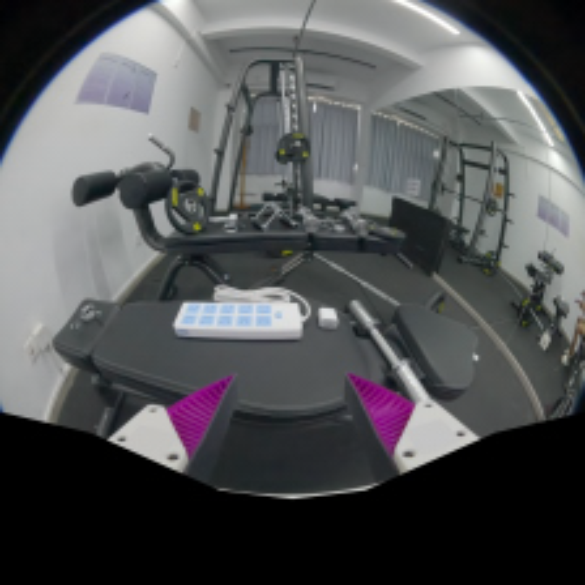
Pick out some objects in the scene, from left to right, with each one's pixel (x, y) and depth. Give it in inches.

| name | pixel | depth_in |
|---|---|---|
| black weight bench | [139, 191] | 23.8 |
| white power strip | [194, 319] | 19.3 |
| silver metal bar | [306, 171] | 81.1 |
| white power adapter | [327, 317] | 21.4 |
| grey curtain | [332, 126] | 145.3 |
| grey curtain | [398, 155] | 159.4 |
| silver metal bar | [411, 385] | 16.9 |

